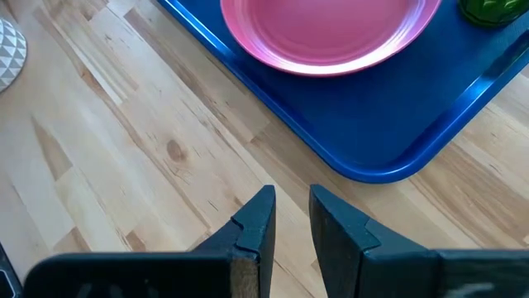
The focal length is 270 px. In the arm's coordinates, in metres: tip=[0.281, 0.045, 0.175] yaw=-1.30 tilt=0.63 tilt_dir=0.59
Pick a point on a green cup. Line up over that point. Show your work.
Green cup: at (489, 12)
Where the gripper would land: (319, 206)
Error right in the image ≈ 0.186 m
Error up in the image ≈ 0.198 m
Image right, in the arm's axes = (cos(yaw), sin(yaw)) = (cos(-1.30), sin(-1.30)) = (0.267, -0.964)
Image up, in the arm's axes = (-sin(yaw), cos(yaw)) = (0.964, 0.267)
Move = error right × image right + error up × image up = 0.186 × (0.267, -0.964) + 0.198 × (0.964, 0.267) = (0.241, -0.126) m
New position = tip + move = (0.281, 0.045) + (0.241, -0.126) = (0.522, -0.081) m
Distance to move = √(0.241² + (-0.126)²) = 0.272 m
Lined up already (within 0.02 m)? 0.272 ≥ 0.02, so no
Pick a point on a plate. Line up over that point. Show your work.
Plate: at (315, 37)
Where the gripper would land: (319, 206)
Error right in the image ≈ 0.005 m
Error up in the image ≈ 0.197 m
Image right, in the arm's axes = (cos(yaw), sin(yaw)) = (cos(-1.30), sin(-1.30)) = (0.267, -0.964)
Image up, in the arm's axes = (-sin(yaw), cos(yaw)) = (0.964, 0.267)
Move = error right × image right + error up × image up = 0.005 × (0.267, -0.964) + 0.197 × (0.964, 0.267) = (0.191, 0.048) m
New position = tip + move = (0.281, 0.045) + (0.191, 0.048) = (0.472, 0.093) m
Distance to move = √(0.191² + 0.048²) = 0.197 m
Lined up already (within 0.02 m)? 0.197 ≥ 0.02, so no
